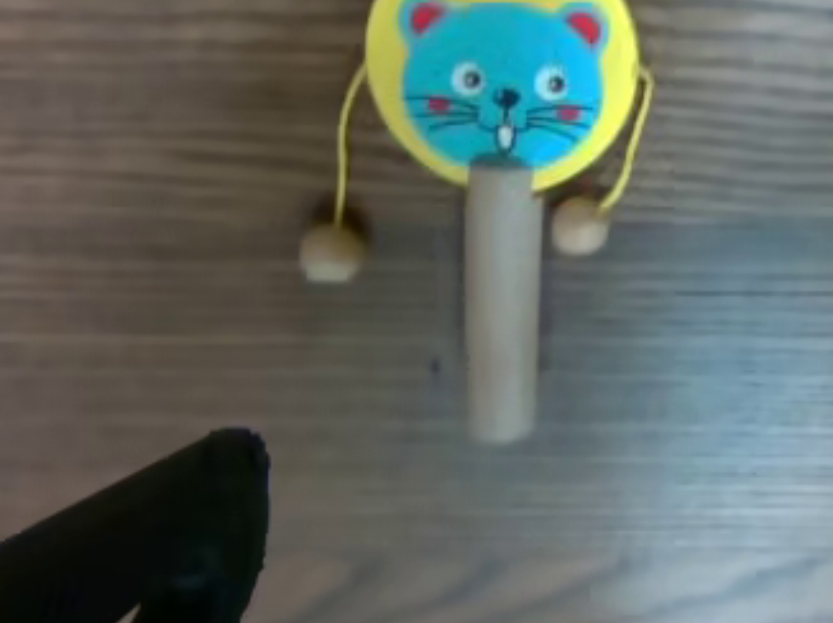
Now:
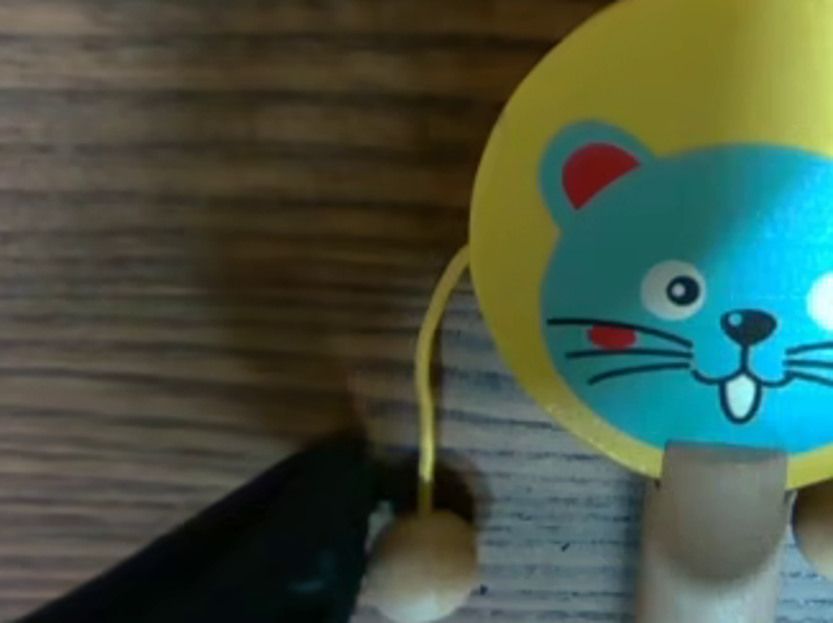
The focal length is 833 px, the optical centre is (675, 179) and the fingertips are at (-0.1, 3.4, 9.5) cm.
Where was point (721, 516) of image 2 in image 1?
[500, 199]
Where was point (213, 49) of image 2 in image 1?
out of view
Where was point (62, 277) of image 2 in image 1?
[148, 90]
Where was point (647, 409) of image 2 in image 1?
[458, 146]
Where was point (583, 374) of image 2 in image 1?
[425, 126]
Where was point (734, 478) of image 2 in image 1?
[505, 182]
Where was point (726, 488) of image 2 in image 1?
[502, 187]
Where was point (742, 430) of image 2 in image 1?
[508, 156]
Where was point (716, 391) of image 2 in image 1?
[493, 135]
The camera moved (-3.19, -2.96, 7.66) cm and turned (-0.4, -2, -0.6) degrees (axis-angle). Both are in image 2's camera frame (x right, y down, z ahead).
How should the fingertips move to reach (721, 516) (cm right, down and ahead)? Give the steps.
Same point in image 1: (500, 199)
Lens distortion: small
Corrected for the turn = (500, 199) rotated by (0.4, 2, 0.6) degrees = (530, 191)
Parallax in y = 191 − 516 = -325 px
Pixels from centre = 191 − 179 = 12 px
Depth = (focal length × move down − pixels from centre × move ahead) / parallax = (833 × (-2.96) − 12 × 7.66) / (-325) = (-2465.68 − 91.92) / (-325) = -2557.6 / (-325) = 7.9 cm
Right of the camera = (x − centre x) × depth / focal length = (721 − 675) × 7.9 / 833 = 0.4 cm
Down from the camera = (y − centre y) × depth / focal length = (516 − 179) × 7.9 / 833 = 3.2 cm
From the fingertips = (right, down, depth) − fingertips = (0.4, 3.2, 7.9) − (-0.1, 3.4, 9.5) = (0.5, -0.2, -1.6) cm
If I closed now, would that point be between the fingertips? yes
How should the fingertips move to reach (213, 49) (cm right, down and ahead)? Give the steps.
Same point in image 1: out of view, so can't triangulate
Depth by eye ≈ 7.8 cm
Right of the camera = (x − centre x) × depth / focal length = (213 − 675) × 7.8 / 833 = -4.3 cm
Down from the camera = (y − centre y) × depth / focal length = (49 − 179) × 7.8 / 833 = -1.2 cm
From the fingertips = (right, down, depth) − fingertips = (-4.3, -1.2, 7.8) − (-0.1, 3.4, 9.5) = (-4.2, -4.6, -1.7) cm
If I closed now, would that point be between the fingertips? no
